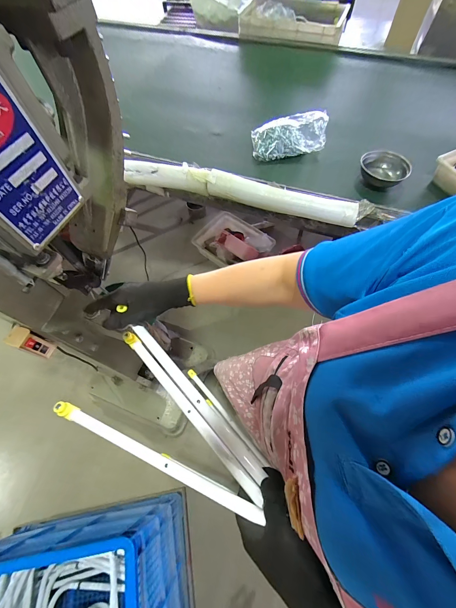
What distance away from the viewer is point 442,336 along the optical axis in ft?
0.547

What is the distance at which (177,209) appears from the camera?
6.719 ft

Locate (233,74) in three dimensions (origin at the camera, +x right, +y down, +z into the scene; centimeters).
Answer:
(2.8, -110.0, 125.2)

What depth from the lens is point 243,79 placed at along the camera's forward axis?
1264mm

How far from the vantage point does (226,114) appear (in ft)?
3.730

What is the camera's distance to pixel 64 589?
0.878 m

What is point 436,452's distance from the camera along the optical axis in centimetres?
14.6

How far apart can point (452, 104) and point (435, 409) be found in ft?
6.222

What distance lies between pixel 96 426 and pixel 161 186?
818 millimetres

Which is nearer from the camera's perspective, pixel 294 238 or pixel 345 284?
pixel 345 284

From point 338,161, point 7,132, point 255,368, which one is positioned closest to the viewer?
point 7,132

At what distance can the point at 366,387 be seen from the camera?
18.8cm

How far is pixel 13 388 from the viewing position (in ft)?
5.825

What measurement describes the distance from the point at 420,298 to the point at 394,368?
0.055 meters

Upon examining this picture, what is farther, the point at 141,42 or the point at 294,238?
the point at 294,238

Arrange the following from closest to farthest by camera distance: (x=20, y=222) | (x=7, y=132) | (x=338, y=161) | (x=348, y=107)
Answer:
1. (x=7, y=132)
2. (x=20, y=222)
3. (x=338, y=161)
4. (x=348, y=107)

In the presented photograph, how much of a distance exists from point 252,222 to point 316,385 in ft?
5.925

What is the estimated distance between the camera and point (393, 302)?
7.72 inches

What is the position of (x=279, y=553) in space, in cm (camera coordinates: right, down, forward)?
(5.4, 26.2, 25.7)

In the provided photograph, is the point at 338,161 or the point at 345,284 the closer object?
the point at 345,284

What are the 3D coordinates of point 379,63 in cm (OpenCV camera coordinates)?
(75.5, -119.1, 126.9)

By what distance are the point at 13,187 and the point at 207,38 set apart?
6.030ft

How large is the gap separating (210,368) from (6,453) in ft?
3.569
